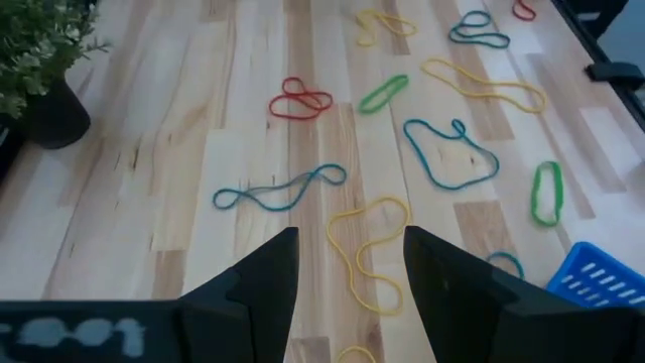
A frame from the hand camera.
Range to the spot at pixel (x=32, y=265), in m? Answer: I'd say 0.314 meters.
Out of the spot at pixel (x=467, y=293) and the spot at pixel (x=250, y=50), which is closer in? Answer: I'd say the spot at pixel (x=467, y=293).
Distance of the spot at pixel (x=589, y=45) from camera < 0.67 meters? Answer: yes
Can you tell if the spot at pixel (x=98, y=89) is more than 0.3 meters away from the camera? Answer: yes
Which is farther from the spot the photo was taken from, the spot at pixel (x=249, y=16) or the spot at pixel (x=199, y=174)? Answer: Probably the spot at pixel (x=249, y=16).
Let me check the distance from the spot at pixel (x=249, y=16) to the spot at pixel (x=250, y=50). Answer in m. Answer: I'd say 0.086 meters.
